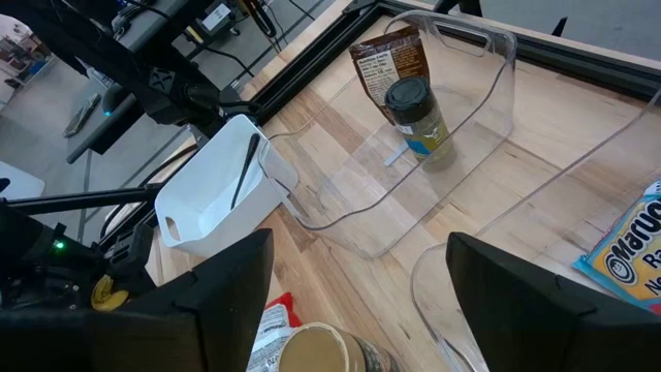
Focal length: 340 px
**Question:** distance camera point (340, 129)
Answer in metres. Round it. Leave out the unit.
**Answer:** 0.51

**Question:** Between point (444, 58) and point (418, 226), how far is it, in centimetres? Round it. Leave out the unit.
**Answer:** 26

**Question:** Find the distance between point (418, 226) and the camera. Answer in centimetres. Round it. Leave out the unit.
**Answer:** 36

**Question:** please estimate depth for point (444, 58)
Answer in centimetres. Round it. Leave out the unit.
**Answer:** 47

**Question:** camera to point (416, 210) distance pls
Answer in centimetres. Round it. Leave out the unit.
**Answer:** 37

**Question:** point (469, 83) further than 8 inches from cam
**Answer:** yes

